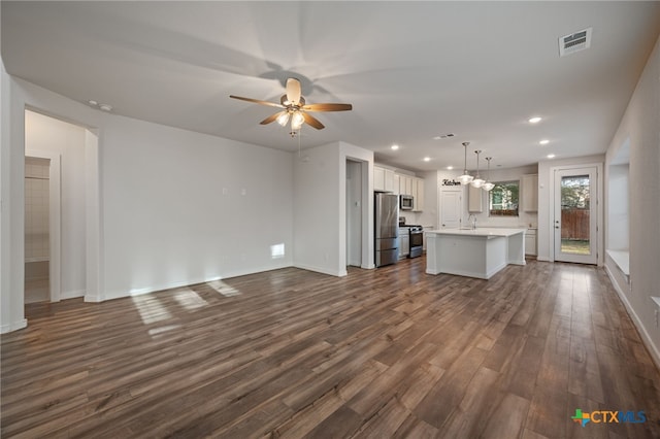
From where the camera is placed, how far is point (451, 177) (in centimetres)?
897

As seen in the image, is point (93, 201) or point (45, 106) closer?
point (45, 106)

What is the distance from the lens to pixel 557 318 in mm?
3227

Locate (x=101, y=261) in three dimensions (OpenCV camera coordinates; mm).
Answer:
(-3330, 609, 3867)

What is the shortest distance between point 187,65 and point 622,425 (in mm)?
4378

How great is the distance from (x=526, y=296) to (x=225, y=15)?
514 cm

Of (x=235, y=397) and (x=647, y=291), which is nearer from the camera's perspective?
(x=235, y=397)

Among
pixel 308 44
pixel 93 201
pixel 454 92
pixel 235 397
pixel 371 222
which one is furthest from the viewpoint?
pixel 371 222

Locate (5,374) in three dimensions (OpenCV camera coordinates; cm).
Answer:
(-260, 124, 212)

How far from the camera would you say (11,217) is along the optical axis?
9.47 ft

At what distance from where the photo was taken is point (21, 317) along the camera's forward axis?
2975 mm

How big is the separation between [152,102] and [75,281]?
2.99 m

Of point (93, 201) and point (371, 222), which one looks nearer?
point (93, 201)

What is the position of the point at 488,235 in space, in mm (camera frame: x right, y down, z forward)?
(2955, 298, 4953)

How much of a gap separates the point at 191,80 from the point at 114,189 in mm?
2264

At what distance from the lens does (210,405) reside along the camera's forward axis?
1.79 metres

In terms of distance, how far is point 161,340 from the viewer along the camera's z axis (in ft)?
8.89

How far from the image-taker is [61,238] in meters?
3.94

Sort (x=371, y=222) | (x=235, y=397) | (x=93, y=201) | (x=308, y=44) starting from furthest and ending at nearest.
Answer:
1. (x=371, y=222)
2. (x=93, y=201)
3. (x=308, y=44)
4. (x=235, y=397)

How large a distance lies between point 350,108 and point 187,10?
155 centimetres

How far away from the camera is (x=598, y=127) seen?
4.45 metres

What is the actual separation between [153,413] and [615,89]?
542 cm

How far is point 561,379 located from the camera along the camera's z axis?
2049mm
